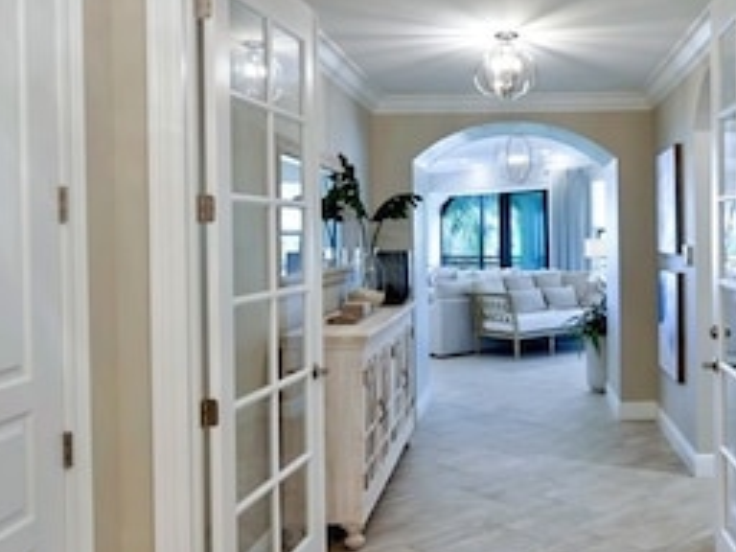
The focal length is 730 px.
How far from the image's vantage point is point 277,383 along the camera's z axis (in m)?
2.64

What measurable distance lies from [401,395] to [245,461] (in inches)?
87.7

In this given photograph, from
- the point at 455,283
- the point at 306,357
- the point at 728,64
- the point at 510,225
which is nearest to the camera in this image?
the point at 728,64

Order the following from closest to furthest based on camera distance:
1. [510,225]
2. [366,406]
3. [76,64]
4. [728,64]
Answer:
[76,64] → [728,64] → [366,406] → [510,225]

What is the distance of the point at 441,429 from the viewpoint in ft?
17.6

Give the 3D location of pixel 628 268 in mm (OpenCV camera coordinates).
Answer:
(1991, -56, 5207)

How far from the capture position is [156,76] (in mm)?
2133

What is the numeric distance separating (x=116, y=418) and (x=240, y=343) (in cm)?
42

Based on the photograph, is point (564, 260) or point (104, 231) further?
point (564, 260)

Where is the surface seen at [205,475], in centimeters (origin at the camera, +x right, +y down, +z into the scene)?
(-42, 56, 227)

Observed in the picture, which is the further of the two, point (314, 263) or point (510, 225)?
point (510, 225)

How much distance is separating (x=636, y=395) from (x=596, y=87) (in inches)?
91.0

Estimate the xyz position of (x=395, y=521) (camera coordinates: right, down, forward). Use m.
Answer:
(0.18, 1.19, 3.66)

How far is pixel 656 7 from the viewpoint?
321cm

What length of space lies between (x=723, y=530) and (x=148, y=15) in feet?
8.44

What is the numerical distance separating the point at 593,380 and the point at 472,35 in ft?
11.7

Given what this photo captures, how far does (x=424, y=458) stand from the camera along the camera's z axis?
15.4 feet

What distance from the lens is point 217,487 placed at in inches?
89.7

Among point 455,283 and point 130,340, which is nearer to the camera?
point 130,340

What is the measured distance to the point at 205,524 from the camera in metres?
2.26

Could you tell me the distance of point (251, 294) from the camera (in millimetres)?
2483

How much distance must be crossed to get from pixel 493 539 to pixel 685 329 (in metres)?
1.80

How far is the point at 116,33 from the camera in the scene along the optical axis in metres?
2.16
